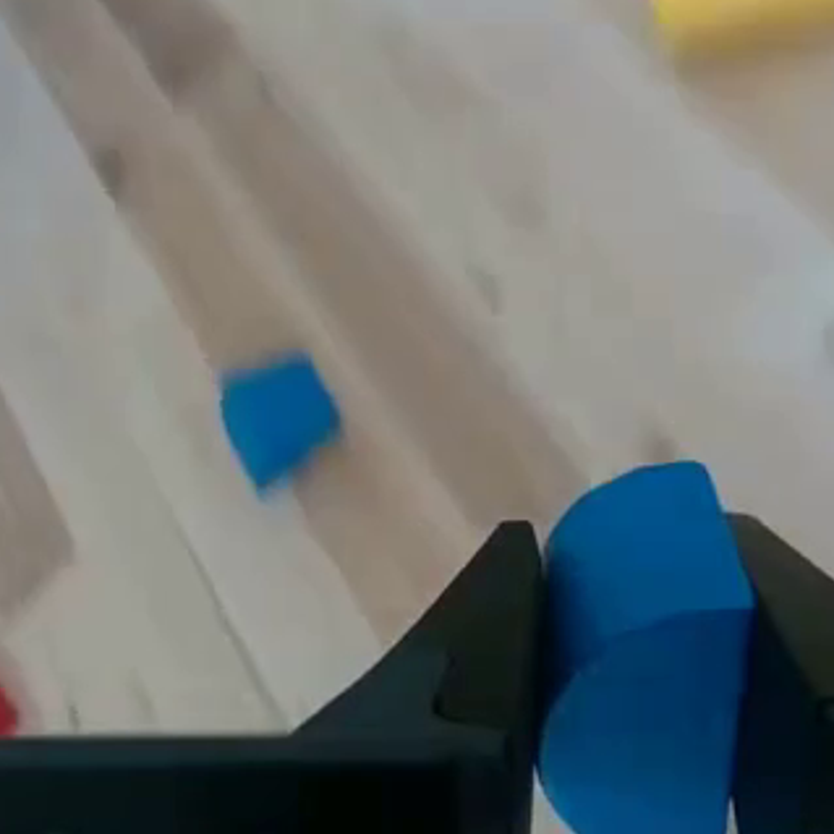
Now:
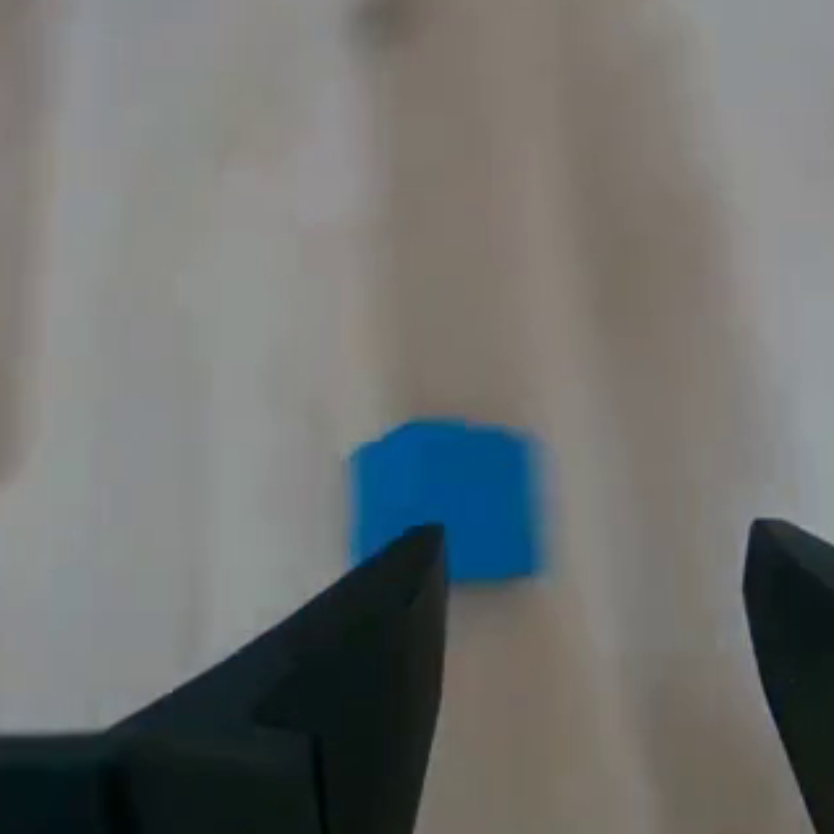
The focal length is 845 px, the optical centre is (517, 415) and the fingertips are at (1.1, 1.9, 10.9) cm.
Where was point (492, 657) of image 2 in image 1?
[342, 498]
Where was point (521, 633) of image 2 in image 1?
[353, 479]
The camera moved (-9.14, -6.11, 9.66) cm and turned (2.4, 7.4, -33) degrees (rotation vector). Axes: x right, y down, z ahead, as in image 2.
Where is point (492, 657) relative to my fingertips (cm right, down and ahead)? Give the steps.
In image 1: (342, 498)
Lens distortion: small
With the camera's turn undone = (342, 498) rotated by (-2.4, -7.4, 33) degrees = (202, 391)
Shift in x = 202 - 492 = -290 px
Pixels from centre = 202 - 517 = -315 px
Depth = (focal length * move right - pixels from centre * move ahead) / shift = (845 * (-9.14) - (-315) * 9.66) / (-290) = (-7723.3 - (-3042.9)) / (-290) = -4680.4 / (-290) = 16.1 cm
Right of the camera = (x - centre x) * depth / focal length = (492 - 517) * 16.1 / 845 = -0.5 cm
Down from the camera = (y - centre y) * depth / focal length = (657 - 415) * 16.1 / 845 = 4.6 cm
Offset = (right, down, depth) - fingertips = (-0.5, 4.6, 16.1) - (1.1, 1.9, 10.9) = (-1.6, 2.7, 5.2) cm
Would the fingertips close on that exact spot? no
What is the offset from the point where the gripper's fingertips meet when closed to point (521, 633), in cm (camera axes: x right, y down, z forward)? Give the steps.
In image 1: (353, 479)
Lens distortion: small
With the camera's turn undone = (353, 479) rotated by (-2.4, -7.4, 33) degrees = (223, 381)
Shift in x = 223 - 521 = -298 px
Pixels from centre = 223 - 517 = -294 px
Depth = (focal length * move right - pixels from centre * move ahead) / shift = (845 * (-9.14) - (-294) * 9.66) / (-298) = (-7723.3 - (-2840.04)) / (-298) = -4883.26 / (-298) = 16.4 cm
Right of the camera = (x - centre x) * depth / focal length = (521 - 517) * 16.4 / 845 = 0.1 cm
Down from the camera = (y - centre y) * depth / focal length = (633 - 415) * 16.4 / 845 = 4.2 cm
Offset = (right, down, depth) - fingertips = (0.1, 4.2, 16.4) - (1.1, 1.9, 10.9) = (-1.0, 2.3, 5.5) cm
Would the fingertips close on that exact spot? no
